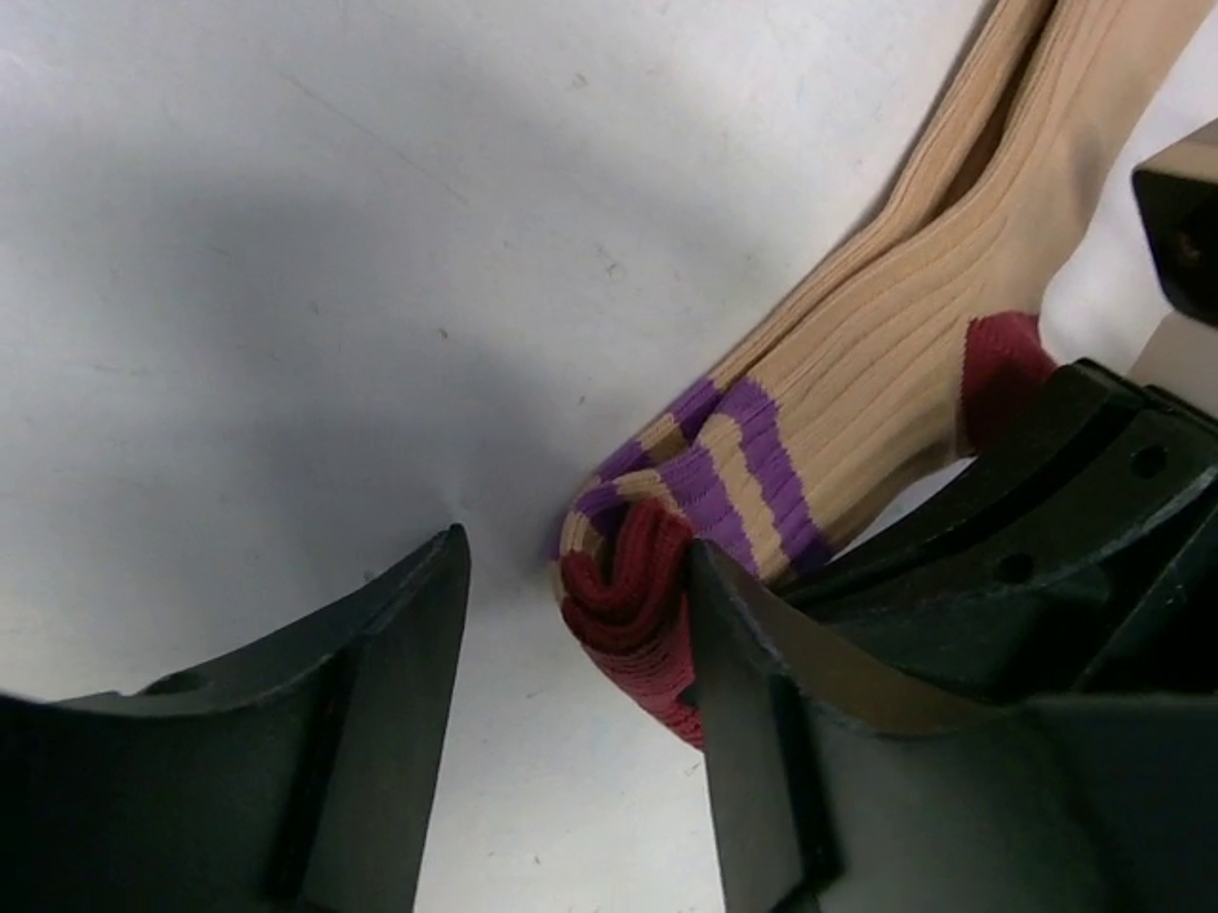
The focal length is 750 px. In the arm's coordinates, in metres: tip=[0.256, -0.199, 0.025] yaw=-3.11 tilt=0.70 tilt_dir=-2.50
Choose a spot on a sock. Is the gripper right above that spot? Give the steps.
Sock: at (775, 457)
Going straight down, the gripper lands at: (534, 510)
Offset right in the picture ≈ 0.061 m
Offset up in the picture ≈ 0.000 m
Picture right, in the arm's axes = (cos(yaw), sin(yaw)) = (cos(-3.11), sin(-3.11)) = (-1.000, -0.032)
Picture up, in the arm's axes = (-sin(yaw), cos(yaw)) = (0.032, -1.000)
Move = offset right * picture right + offset up * picture up = 0.061 * (-1.000, -0.032) + 0.000 * (0.032, -1.000) = (-0.061, -0.002) m
New position = tip + move = (0.256, -0.199) + (-0.061, -0.002) = (0.195, -0.201) m
Distance to move = sqrt((-0.061)^2 + (-0.002)^2) = 0.061 m
Lined up (within 0.02 m)? 0.061 >= 0.02, so no
